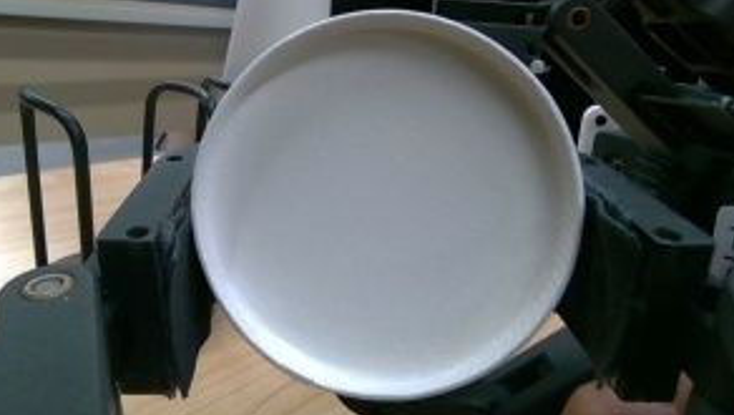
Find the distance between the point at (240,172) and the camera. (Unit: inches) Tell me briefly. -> Close to 3.4 inches.
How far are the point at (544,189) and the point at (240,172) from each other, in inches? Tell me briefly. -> Straight line: 1.9 inches.
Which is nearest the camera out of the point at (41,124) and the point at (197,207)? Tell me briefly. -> The point at (197,207) is in front.
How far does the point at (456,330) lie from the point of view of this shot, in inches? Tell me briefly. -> That's 3.4 inches.
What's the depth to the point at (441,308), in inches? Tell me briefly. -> It's roughly 3.4 inches from the lens.
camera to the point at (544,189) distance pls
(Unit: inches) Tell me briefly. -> Looks like 3.5 inches.
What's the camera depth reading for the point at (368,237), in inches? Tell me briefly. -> It's roughly 3.5 inches from the lens.
